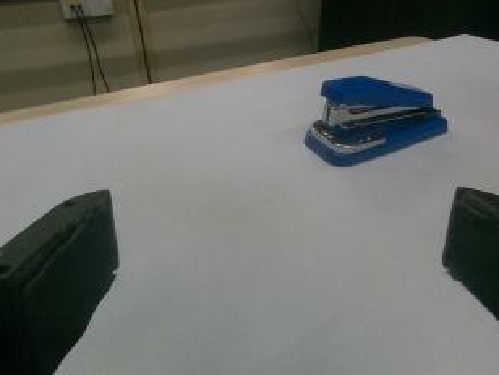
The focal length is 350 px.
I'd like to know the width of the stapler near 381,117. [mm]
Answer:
About 66 millimeters
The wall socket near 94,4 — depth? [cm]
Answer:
About 125.6 centimeters
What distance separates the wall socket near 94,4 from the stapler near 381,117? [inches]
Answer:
About 51.0 inches
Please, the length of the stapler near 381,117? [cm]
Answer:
About 11.5 centimeters
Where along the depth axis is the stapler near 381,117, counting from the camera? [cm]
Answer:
About 30.2 centimeters
